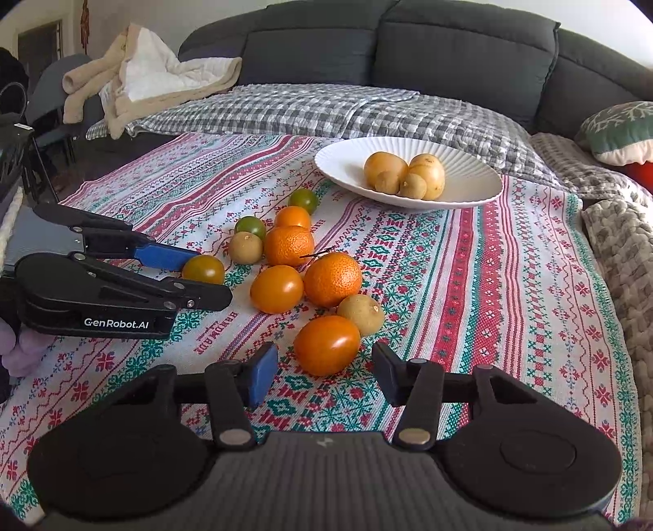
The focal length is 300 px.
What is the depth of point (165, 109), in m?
0.853
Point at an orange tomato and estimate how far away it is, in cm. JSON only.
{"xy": [327, 345], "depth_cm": 15.0}
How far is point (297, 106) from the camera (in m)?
0.511
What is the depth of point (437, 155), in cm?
36.4
